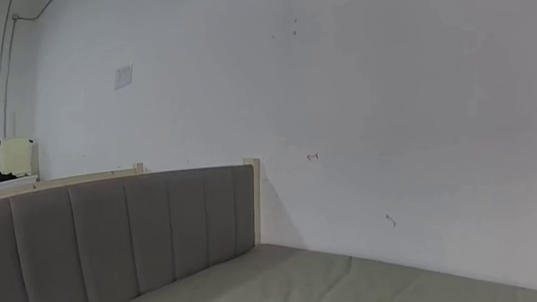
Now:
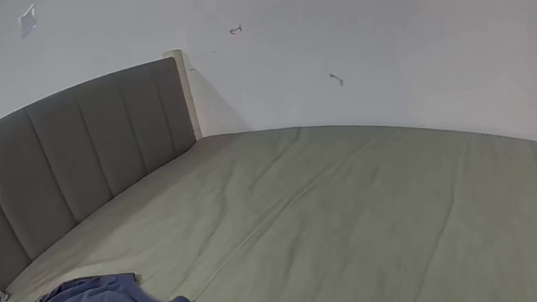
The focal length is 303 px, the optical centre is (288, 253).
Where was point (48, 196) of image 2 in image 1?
[122, 263]
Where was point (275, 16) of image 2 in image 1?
[349, 152]
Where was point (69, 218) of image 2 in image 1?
[134, 287]
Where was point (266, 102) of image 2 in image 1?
[325, 227]
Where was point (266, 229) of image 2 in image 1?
out of view
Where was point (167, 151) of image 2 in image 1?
[229, 249]
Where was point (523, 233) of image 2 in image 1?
out of view
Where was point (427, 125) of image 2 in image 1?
[461, 272]
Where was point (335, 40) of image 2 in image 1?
[396, 185]
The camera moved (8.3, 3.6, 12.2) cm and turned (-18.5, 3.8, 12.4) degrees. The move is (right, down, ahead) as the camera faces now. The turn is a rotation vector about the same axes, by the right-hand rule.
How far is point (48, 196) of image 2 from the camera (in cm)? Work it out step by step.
Same point in image 1: (122, 263)
Lens distortion: too large to triangulate
Depth: about 59.8 cm
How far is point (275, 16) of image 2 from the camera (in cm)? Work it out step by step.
Same point in image 1: (349, 152)
Lens distortion: too large to triangulate
Depth: about 79.5 cm
